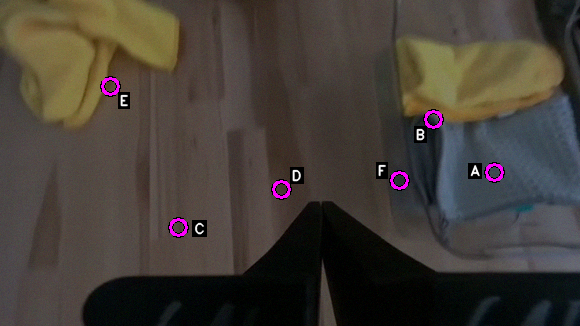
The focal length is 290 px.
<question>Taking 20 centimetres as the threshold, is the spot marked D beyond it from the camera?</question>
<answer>yes</answer>
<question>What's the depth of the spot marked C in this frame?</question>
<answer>about 31.1 centimetres</answer>
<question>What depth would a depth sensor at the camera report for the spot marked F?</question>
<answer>about 32.4 centimetres</answer>
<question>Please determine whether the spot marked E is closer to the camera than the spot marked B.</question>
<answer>no</answer>
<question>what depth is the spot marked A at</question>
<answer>about 27.2 centimetres</answer>
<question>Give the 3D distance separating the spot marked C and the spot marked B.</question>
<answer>about 27.4 centimetres</answer>
